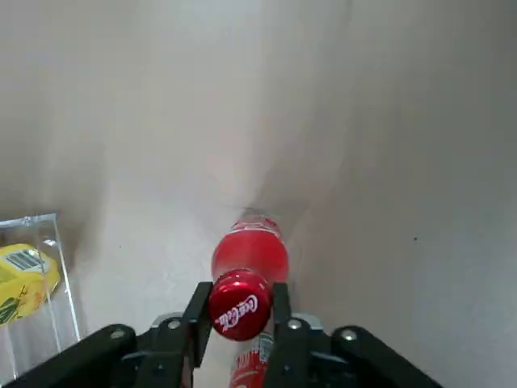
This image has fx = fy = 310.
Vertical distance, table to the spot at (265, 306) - 185 millimeters.
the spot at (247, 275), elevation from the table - 181 millimeters.
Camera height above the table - 316 millimeters.
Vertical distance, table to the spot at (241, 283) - 186 millimeters.
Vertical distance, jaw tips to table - 163 millimeters.
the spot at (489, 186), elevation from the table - 0 millimeters.
